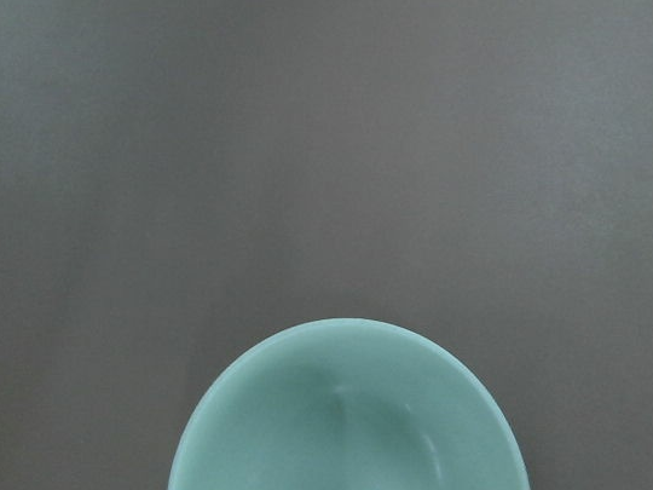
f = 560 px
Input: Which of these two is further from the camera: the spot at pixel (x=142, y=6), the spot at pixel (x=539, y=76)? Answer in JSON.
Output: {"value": "spot at pixel (x=142, y=6)"}
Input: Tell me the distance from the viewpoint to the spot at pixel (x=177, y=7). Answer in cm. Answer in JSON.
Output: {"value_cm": 37.2}
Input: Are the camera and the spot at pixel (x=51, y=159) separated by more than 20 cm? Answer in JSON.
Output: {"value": true}
